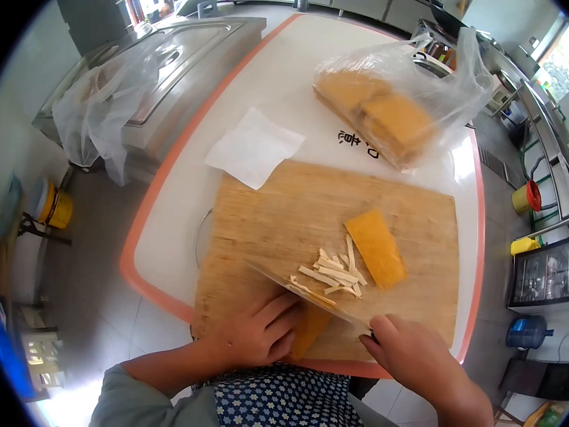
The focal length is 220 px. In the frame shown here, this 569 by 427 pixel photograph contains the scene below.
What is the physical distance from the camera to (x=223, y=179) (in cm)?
37.8

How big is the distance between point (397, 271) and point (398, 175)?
0.663ft

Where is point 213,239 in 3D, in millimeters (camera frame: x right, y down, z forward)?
(-116, 41, 343)

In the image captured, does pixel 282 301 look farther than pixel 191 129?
No

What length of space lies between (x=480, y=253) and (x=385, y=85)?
43.2 centimetres

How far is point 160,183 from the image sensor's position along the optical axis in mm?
405

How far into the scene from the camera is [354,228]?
1.143 feet

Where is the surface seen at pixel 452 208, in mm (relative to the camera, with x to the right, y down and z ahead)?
(364, -12, 374)

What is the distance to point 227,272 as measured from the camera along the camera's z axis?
331mm

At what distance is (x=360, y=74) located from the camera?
0.980 ft

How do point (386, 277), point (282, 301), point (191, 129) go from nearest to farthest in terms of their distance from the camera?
1. point (282, 301)
2. point (386, 277)
3. point (191, 129)

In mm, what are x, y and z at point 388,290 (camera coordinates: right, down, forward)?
(172, 128, 320)

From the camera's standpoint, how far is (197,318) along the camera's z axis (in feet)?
1.009

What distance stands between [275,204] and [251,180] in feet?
0.199

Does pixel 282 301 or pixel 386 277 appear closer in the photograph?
pixel 282 301

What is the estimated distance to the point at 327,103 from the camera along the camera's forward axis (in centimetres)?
45.2

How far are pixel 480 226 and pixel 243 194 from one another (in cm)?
56.4

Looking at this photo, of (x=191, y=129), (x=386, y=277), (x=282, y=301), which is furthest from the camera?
(x=191, y=129)

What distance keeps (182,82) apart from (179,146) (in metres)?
0.181

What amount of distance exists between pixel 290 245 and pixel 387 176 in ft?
0.780

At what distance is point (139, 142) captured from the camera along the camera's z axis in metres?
0.372

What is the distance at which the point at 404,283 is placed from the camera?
32.4 centimetres
